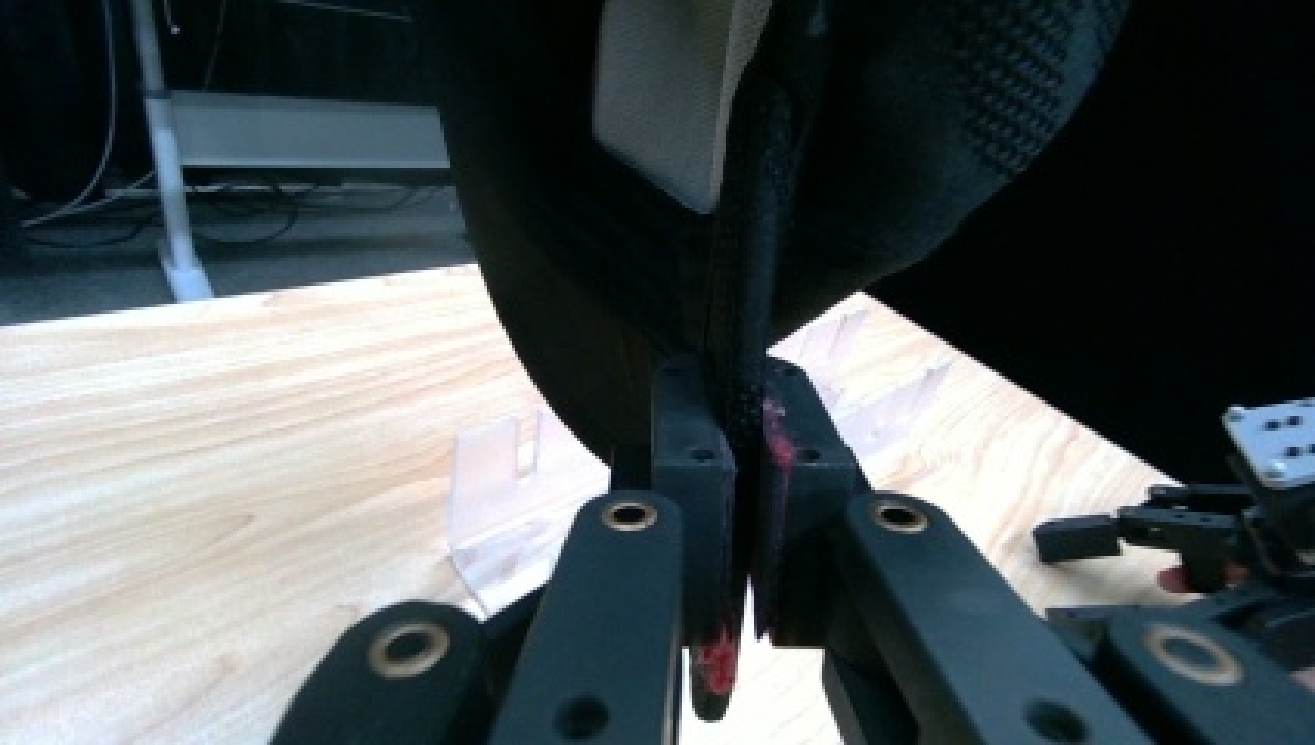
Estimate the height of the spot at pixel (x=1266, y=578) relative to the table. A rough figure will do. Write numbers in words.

Three inches

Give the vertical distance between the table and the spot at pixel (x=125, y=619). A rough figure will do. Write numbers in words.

Zero inches

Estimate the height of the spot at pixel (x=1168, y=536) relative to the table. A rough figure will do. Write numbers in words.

Two inches

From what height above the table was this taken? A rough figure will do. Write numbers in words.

Ten inches

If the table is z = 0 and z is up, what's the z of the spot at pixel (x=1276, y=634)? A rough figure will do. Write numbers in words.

Three inches

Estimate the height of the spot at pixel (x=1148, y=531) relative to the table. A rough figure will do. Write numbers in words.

Two inches

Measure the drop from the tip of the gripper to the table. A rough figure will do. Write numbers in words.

Seven inches

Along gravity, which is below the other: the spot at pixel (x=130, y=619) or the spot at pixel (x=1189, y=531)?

The spot at pixel (x=130, y=619)

